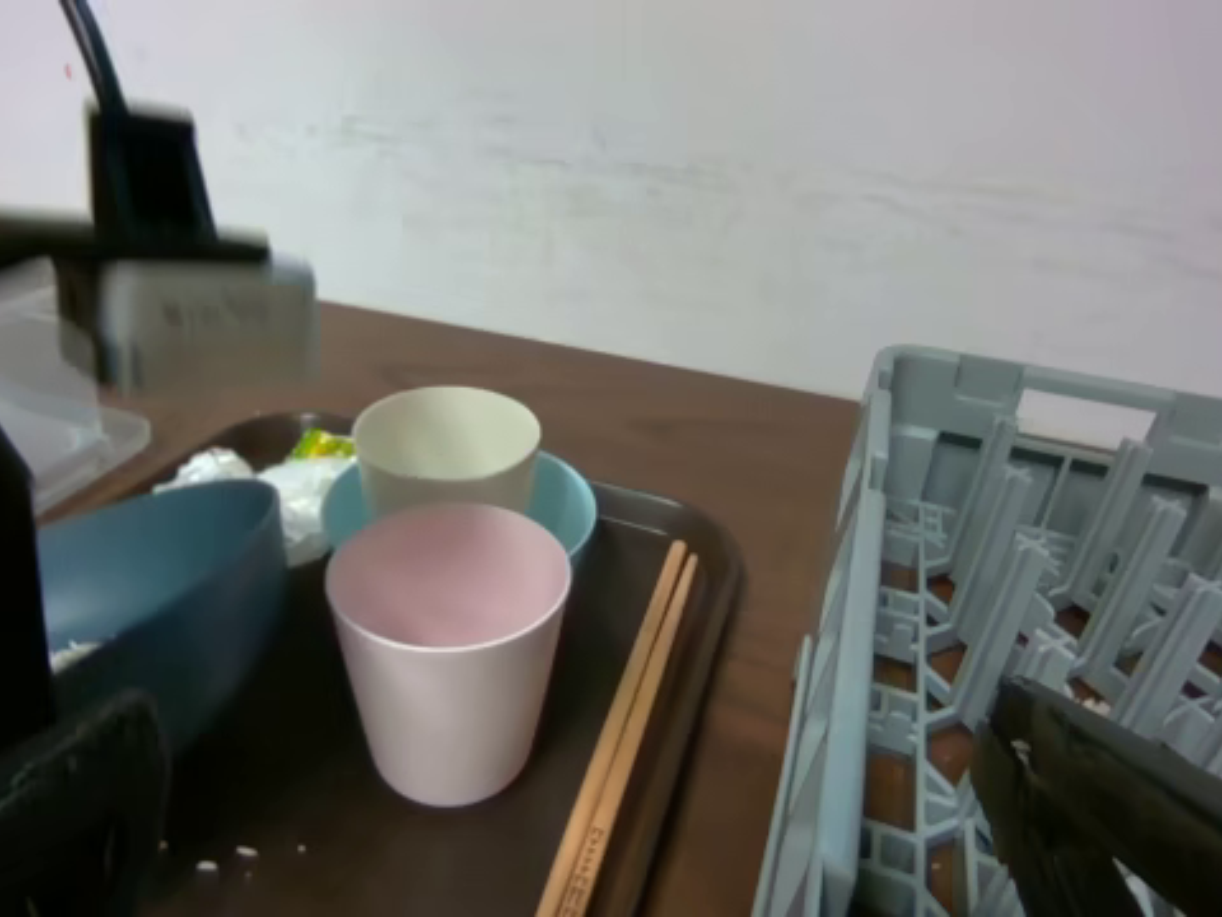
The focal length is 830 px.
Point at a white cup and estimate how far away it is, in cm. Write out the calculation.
Location: (449, 436)
Edge pixels: (358, 453), (538, 447)
Apparent span = sqrt((538 - 358)^2 + (453 - 447)^2) = 180 px
Real span ≈ 7.1 cm
Depth = focal length * real span / apparent span = 830 * 7.1 / 180 = 32.7 cm
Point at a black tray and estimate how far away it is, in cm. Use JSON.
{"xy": [286, 798], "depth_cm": 28.2}
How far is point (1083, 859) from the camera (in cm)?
7.8
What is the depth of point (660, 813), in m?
0.283
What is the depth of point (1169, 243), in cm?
49.3
